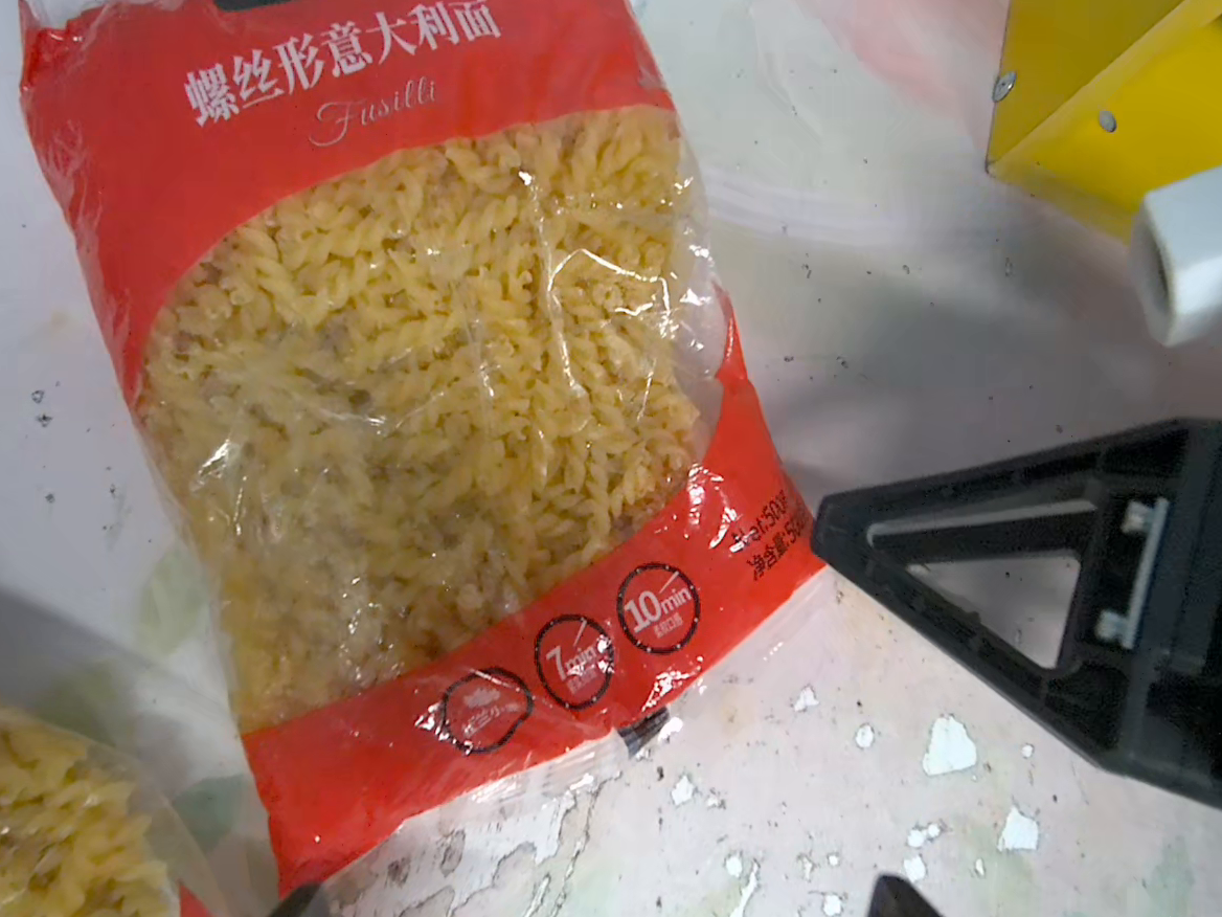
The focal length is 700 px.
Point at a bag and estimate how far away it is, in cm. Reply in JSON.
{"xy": [372, 177], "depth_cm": 15.5}
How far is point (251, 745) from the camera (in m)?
0.151
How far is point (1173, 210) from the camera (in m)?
0.161
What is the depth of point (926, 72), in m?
0.289
